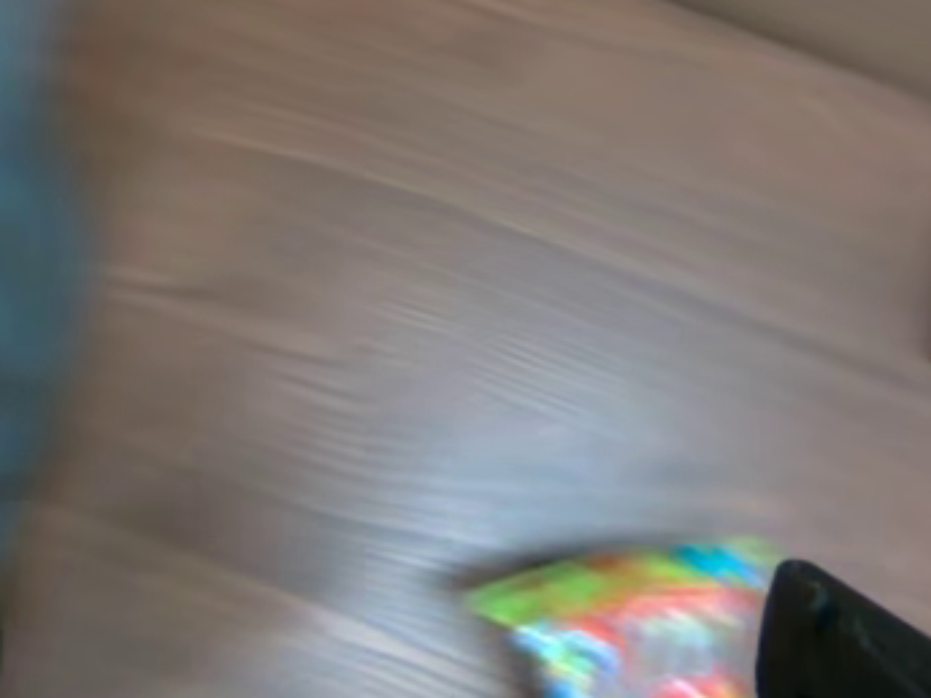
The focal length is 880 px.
**Find the left/right offset of the gummy bag at (631,620) relative to the tips of the gripper. A rough figure will do.**
111 mm right

**Forward gap along the gripper's axis between gripper tips and the gummy bag at (631,620)? A rough figure will do.**
202 mm

